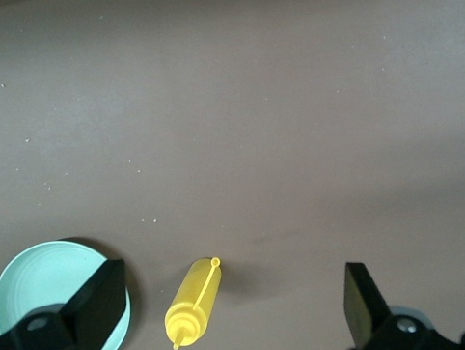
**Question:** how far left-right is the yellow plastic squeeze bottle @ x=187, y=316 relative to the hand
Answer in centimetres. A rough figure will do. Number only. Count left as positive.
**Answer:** 7

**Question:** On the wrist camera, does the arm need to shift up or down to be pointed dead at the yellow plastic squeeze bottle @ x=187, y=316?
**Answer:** down

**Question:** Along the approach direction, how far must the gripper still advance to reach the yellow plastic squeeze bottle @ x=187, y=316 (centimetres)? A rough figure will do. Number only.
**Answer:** 22

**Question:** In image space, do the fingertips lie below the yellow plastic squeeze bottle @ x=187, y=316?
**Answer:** no

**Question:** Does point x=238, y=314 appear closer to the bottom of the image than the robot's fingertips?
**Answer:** yes

